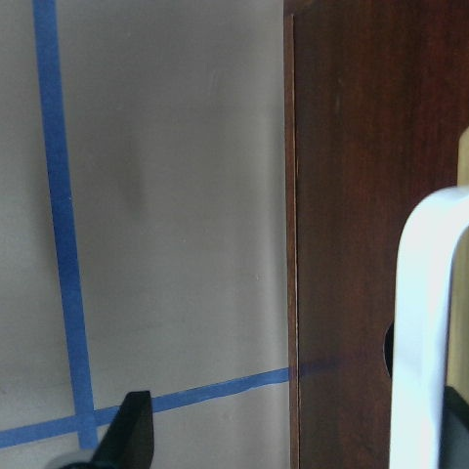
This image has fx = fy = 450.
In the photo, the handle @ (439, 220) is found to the right of the gripper.
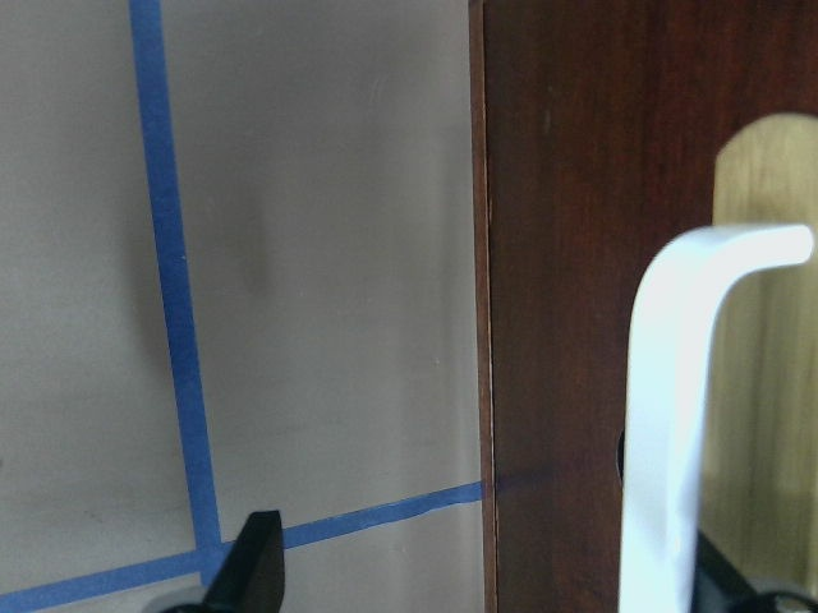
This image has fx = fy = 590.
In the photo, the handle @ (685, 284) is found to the right of the gripper.
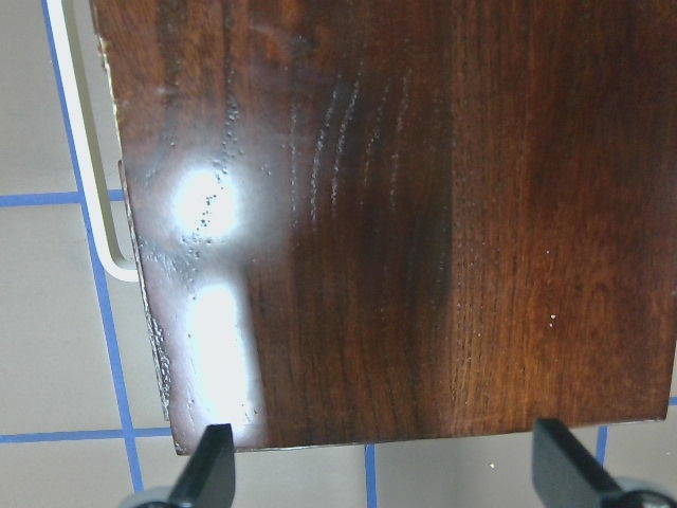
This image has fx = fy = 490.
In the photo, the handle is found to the left of the gripper.
